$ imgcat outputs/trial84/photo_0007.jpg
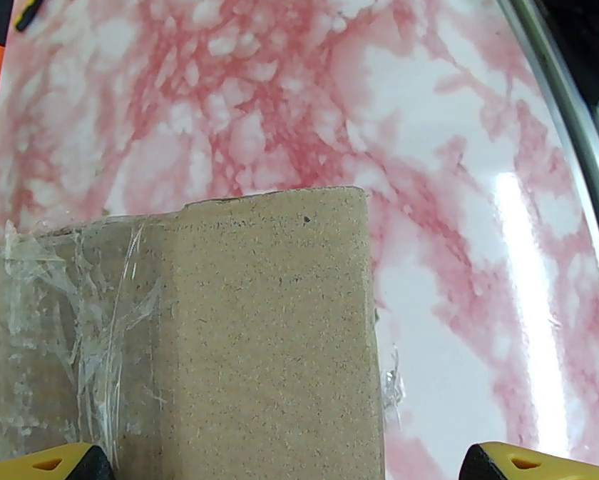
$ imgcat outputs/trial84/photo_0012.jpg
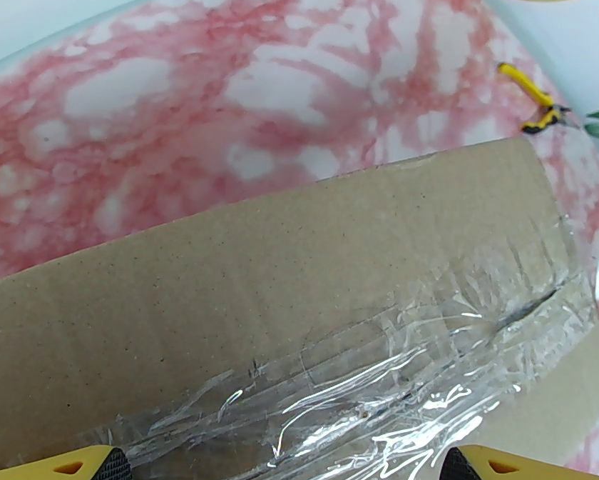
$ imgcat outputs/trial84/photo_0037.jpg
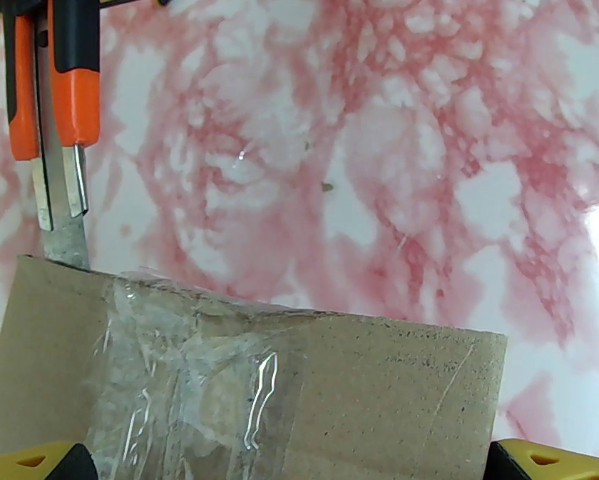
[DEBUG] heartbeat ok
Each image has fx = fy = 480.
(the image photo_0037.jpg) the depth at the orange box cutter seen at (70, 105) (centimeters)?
10.7 centimetres or so.
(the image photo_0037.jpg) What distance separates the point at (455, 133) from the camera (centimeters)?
27.7 centimetres or so.
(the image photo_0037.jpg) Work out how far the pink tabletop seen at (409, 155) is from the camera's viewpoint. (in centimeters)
Around 27.9 centimetres.
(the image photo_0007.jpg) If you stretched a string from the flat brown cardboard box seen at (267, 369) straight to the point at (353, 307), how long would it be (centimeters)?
The distance is about 2.1 centimetres.
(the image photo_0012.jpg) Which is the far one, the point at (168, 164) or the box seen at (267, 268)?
The point at (168, 164), it's more distant.
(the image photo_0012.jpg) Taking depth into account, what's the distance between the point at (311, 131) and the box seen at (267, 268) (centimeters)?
Best guess: 24.9 centimetres.
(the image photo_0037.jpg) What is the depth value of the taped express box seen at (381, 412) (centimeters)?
The camera is 8.8 centimetres from the taped express box seen at (381, 412).
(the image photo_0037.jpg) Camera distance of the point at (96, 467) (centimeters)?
About 9.9 centimetres from the camera.
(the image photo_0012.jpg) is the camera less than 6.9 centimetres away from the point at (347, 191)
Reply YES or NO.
NO.
